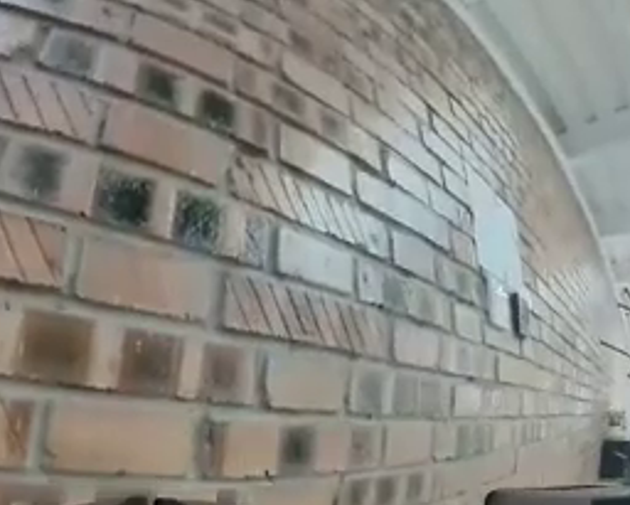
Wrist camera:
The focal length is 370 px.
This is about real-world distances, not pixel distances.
- How far apart, point to point, are the spot at pixel (188, 242) and the spot at pixel (321, 365)?
- approx 17.9 cm
- How far into the scene is the spot at pixel (274, 195), counting from the camera?
- The depth is 37.4 cm.
- Can you measure the spot at pixel (65, 87) to the spot at pixel (345, 220)?
- I'd say 31.8 cm.
- Tell me how far into the scene the spot at pixel (188, 242) sits, measured from the camera.
- That's 28.9 cm.
